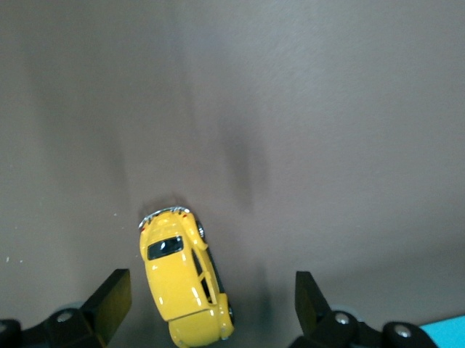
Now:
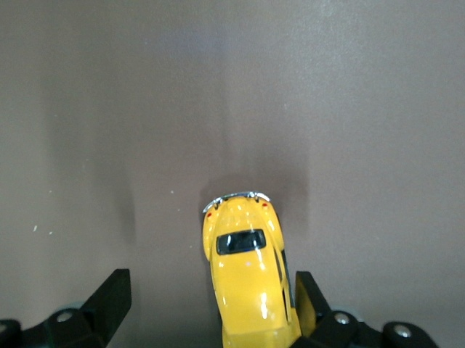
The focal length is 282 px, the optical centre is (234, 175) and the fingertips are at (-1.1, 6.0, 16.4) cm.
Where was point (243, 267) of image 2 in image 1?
[168, 267]
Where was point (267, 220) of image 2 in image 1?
[186, 228]
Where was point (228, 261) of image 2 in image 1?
[157, 264]
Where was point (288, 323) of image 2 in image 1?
[213, 305]
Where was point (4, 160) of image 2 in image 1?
out of view
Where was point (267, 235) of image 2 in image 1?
[185, 240]
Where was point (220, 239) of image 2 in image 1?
[150, 248]
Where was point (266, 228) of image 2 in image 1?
[185, 234]
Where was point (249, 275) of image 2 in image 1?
[173, 273]
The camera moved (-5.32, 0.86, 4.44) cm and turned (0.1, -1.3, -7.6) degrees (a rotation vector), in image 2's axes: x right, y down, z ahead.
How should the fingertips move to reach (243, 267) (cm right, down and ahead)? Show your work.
Match in image 1: (168, 267)
Lens distortion: small
Without the rotation = (168, 267) rotated by (-0.1, 1.3, 7.6) degrees = (163, 258)
Disparity in x = 163 - 243 = -80 px
Pixels from centre = 163 - 234 = -71 px
Depth = (focal length * move right - pixels from centre * move ahead) / disparity = (282 * (-5.32) - (-71) * 4.44) / (-80) = (-1500.24 - (-315.24)) / (-80) = -1185 / (-80) = 14.8 cm
Right of the camera = (x - centre x) * depth / focal length = (243 - 234) * 14.8 / 282 = 0.5 cm
Down from the camera = (y - centre y) * depth / focal length = (267 - 175) * 14.8 / 282 = 4.8 cm
Offset = (right, down, depth) - fingertips = (0.5, 4.8, 14.8) - (-1.1, 6.0, 16.4) = (1.6, -1.2, -1.6) cm
If I closed now, would that point be between the fingertips? maybe
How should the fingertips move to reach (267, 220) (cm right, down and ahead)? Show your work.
Match in image 1: (186, 228)
Lens distortion: small
Without the rotation = (186, 228) rotated by (-0.1, 1.3, 7.6) degrees = (186, 222)
Disparity in x = 186 - 267 = -81 px
Pixels from centre = 186 - 234 = -48 px
Depth = (focal length * move right - pixels from centre * move ahead) / disparity = (282 * (-5.32) - (-48) * 4.44) / (-81) = (-1500.24 - (-213.12)) / (-81) = -1287.12 / (-81) = 15.9 cm
Right of the camera = (x - centre x) * depth / focal length = (267 - 234) * 15.9 / 282 = 1.9 cm
Down from the camera = (y - centre y) * depth / focal length = (220 - 175) * 15.9 / 282 = 2.5 cm
Offset = (right, down, depth) - fingertips = (1.9, 2.5, 15.9) - (-1.1, 6.0, 16.4) = (3.0, -3.5, -0.5) cm
If I closed now, would that point be between the fingertips? no
